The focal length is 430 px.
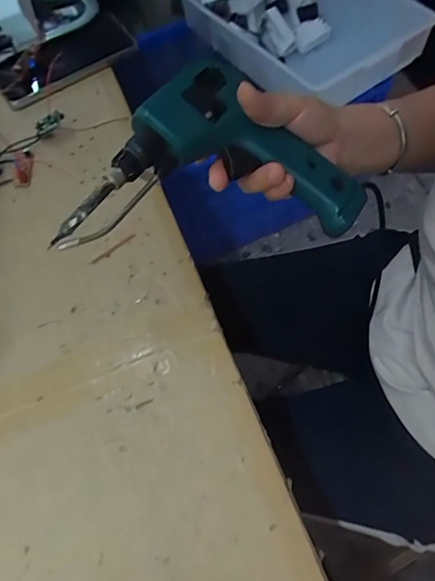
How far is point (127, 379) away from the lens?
336 millimetres

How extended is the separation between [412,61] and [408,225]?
613 mm

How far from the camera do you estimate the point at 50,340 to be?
0.359 metres

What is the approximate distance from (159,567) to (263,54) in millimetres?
978

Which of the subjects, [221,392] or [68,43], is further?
[68,43]

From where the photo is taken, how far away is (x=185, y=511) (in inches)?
11.53

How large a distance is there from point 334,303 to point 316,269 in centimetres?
5.3

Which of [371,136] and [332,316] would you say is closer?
[371,136]

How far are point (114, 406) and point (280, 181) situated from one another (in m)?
0.209

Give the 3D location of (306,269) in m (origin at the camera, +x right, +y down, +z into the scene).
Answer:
(0.123, -0.029, 0.592)

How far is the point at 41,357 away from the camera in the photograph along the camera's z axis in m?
0.353

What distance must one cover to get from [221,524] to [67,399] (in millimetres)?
147

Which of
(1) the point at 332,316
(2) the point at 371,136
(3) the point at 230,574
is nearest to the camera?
(3) the point at 230,574

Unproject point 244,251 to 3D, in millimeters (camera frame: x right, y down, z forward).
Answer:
(80, -114, 1266)

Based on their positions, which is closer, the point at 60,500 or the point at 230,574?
the point at 230,574

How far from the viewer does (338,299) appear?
22.91 inches

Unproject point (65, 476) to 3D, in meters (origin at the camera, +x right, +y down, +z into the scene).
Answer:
(-0.111, 0.135, 0.311)

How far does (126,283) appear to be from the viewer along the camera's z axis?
1.233ft

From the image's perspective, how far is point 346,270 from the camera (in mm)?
582

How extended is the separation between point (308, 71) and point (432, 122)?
66.1 centimetres

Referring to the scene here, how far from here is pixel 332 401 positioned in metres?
0.556

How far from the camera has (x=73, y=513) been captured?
0.300 meters

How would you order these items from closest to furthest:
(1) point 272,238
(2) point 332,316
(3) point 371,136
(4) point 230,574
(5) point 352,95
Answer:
(4) point 230,574, (3) point 371,136, (2) point 332,316, (5) point 352,95, (1) point 272,238
